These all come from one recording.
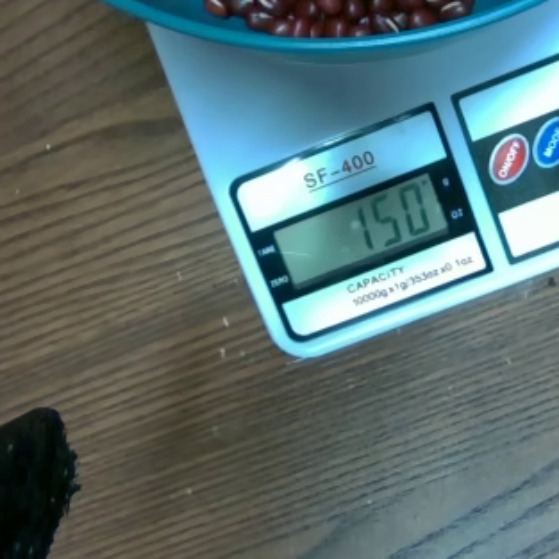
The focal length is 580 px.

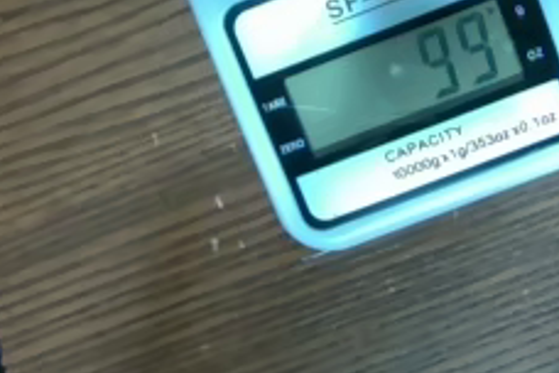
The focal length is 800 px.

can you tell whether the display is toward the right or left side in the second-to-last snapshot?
Right.

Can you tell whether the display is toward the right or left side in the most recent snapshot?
Right.

